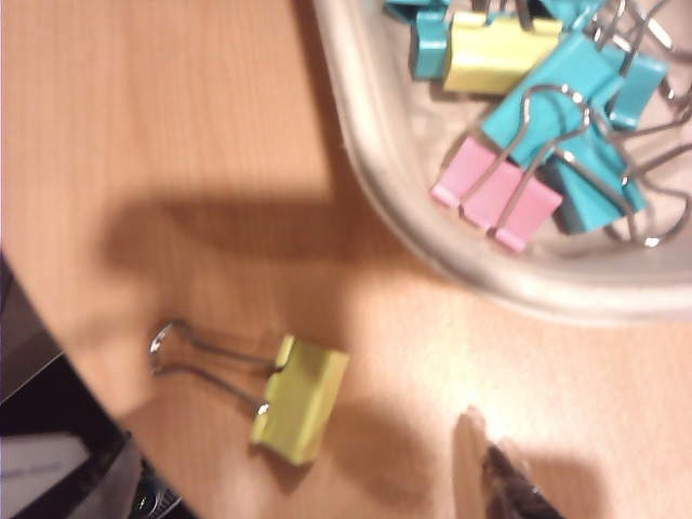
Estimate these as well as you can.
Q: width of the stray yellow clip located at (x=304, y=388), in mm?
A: approximately 17 mm
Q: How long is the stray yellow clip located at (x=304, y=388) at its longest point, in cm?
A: approximately 2.6 cm
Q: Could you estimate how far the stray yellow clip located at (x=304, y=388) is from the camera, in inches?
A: approximately 4.6 in
